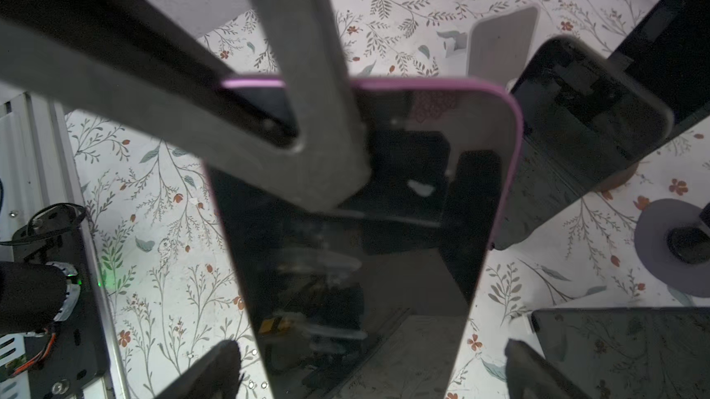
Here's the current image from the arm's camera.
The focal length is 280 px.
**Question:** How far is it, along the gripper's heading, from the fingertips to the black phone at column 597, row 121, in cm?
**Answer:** 7.9 centimetres

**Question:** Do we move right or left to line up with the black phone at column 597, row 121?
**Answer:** right

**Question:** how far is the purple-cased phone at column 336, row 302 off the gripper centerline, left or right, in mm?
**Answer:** left by 10 millimetres

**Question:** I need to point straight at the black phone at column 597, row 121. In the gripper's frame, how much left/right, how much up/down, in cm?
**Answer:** right by 11.5 centimetres / up by 5.8 centimetres

